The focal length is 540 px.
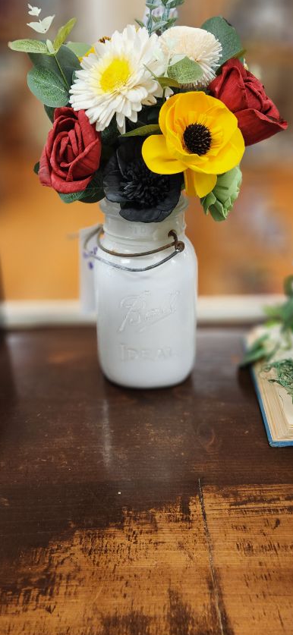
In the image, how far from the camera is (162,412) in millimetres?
769

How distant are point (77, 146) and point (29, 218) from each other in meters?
2.50

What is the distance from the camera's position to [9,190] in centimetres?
339

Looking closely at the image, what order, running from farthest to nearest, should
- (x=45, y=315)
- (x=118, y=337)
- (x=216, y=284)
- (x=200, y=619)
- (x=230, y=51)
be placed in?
(x=216, y=284), (x=45, y=315), (x=118, y=337), (x=230, y=51), (x=200, y=619)

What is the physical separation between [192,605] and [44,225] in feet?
8.33

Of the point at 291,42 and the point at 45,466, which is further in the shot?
the point at 291,42

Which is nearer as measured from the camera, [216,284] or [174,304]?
[174,304]

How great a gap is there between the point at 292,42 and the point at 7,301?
2.36m

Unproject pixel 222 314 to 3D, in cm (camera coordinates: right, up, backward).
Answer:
(14, 1, -100)

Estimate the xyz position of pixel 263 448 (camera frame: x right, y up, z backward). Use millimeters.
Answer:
(150, -167, -704)

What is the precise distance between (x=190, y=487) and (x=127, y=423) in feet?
0.45

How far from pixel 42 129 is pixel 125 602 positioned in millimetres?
3518

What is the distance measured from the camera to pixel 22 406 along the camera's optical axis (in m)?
0.79

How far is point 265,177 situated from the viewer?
3.05 metres

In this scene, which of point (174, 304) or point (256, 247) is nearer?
point (174, 304)

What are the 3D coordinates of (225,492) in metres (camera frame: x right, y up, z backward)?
(0.09, -0.20, -0.64)

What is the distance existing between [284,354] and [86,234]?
352mm

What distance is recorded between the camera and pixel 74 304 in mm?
1021

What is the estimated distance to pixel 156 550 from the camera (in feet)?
1.91

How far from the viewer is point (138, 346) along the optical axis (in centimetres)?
75

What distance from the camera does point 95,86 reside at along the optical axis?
0.59 metres

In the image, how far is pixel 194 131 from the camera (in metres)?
0.58

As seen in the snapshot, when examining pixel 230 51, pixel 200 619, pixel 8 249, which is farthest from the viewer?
pixel 8 249
